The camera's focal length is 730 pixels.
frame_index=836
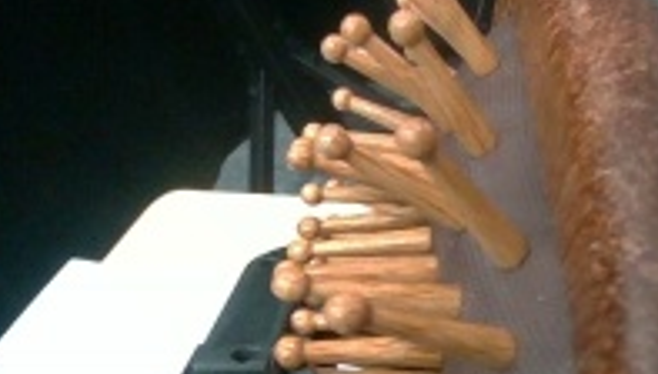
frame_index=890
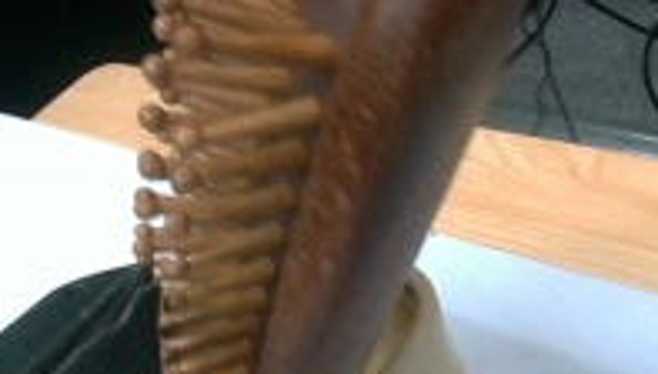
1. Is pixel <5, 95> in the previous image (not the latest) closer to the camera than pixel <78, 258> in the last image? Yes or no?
no
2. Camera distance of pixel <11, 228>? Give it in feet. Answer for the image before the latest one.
4.0 ft
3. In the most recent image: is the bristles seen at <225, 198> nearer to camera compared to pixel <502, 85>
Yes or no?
yes
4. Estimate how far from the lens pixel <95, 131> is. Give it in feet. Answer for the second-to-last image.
4.4 ft
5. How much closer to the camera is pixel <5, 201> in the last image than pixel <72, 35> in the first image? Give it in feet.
2.7 ft
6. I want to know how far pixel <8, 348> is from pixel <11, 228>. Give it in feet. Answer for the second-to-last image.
2.5 ft
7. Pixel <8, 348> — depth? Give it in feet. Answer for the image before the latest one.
1.7 ft
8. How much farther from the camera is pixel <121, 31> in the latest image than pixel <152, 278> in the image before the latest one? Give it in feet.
3.1 ft
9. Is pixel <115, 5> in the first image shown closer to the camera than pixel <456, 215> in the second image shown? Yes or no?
no
